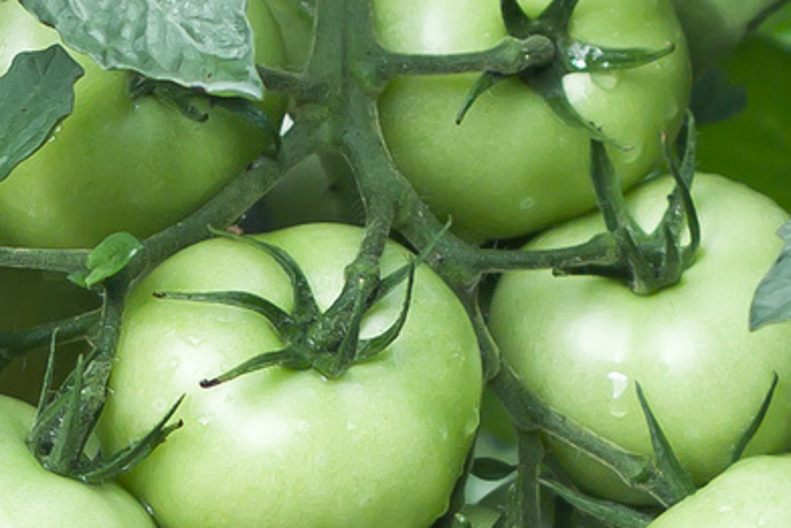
| the tomato calyx at pixel (310, 320) size along longest axis | 4 centimeters |
| depth at the tomato calyx at pixel (310, 320) | 48 centimeters |
